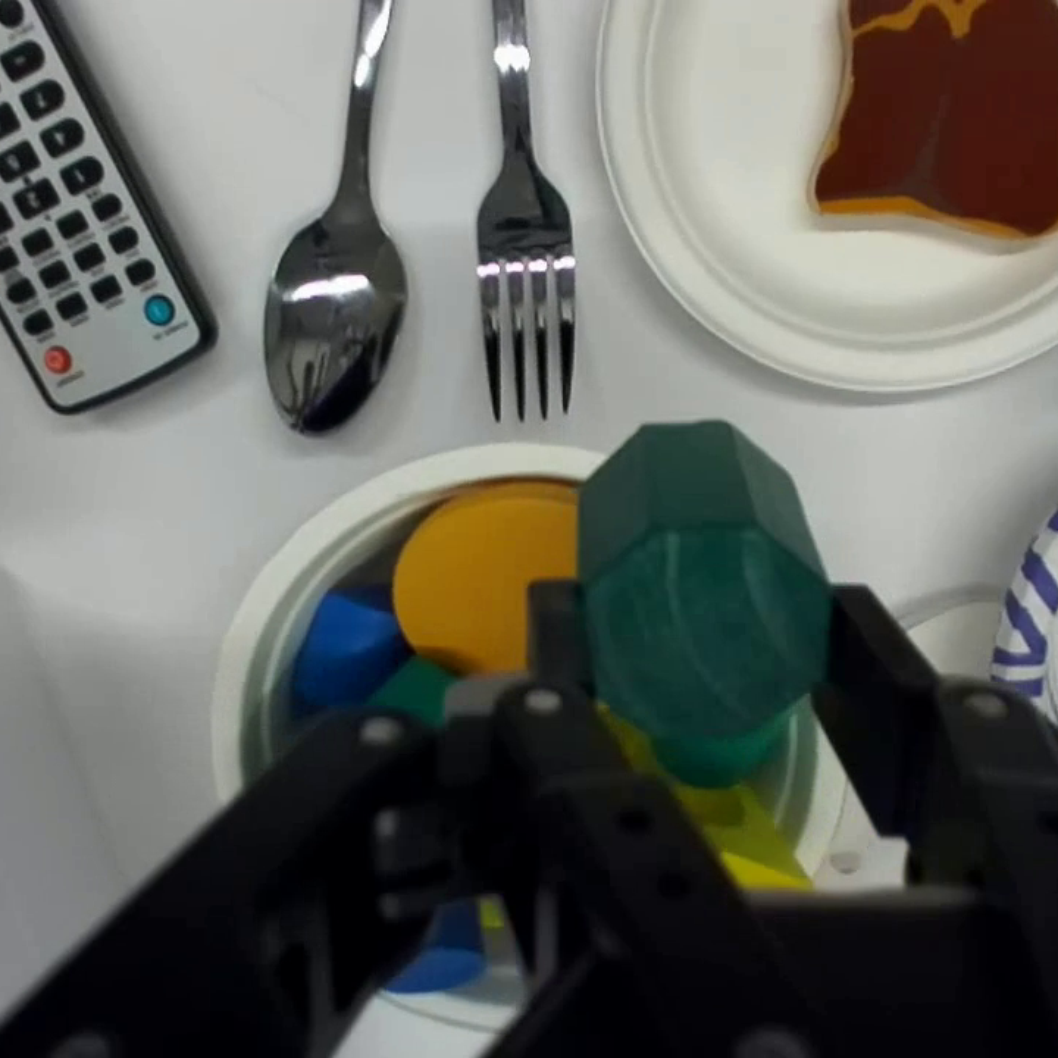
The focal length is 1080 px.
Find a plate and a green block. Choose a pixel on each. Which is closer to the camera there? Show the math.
Plate: pixel (720, 162), depth ~ 27.5 cm
Green block: pixel (701, 588), depth ~ 15.4 cm
Comparison: 15.4 < 27.5
Answer: green block
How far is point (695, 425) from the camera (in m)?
0.181
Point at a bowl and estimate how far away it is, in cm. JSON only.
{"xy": [240, 676], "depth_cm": 25.6}
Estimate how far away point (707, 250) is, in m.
0.275
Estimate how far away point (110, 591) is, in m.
0.319
